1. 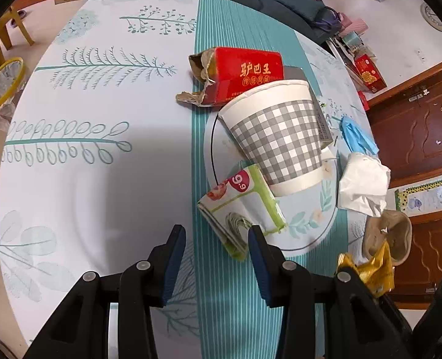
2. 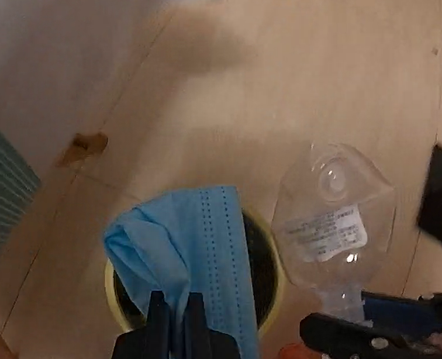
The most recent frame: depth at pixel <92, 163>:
792 millimeters
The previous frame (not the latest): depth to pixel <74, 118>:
113 millimeters
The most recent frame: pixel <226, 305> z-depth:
112 millimeters
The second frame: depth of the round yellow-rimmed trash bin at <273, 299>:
487 millimeters
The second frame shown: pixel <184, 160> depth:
825 millimeters
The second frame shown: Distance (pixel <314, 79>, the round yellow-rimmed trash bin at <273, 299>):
667 millimeters
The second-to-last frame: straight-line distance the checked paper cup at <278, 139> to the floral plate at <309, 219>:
108 millimeters
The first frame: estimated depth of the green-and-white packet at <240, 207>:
138 millimeters
